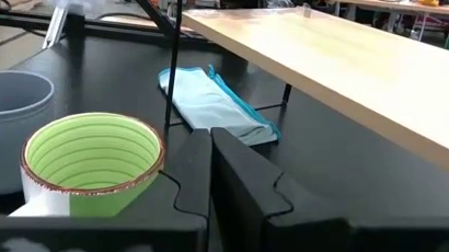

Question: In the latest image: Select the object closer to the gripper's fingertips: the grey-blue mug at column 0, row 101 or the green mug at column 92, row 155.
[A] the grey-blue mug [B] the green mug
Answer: B

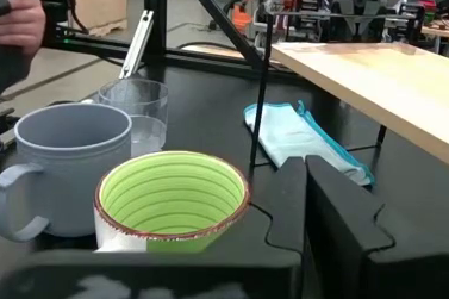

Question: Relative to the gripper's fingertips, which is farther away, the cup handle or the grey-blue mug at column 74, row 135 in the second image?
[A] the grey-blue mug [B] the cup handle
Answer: A

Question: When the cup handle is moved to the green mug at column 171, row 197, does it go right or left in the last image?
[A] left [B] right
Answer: B

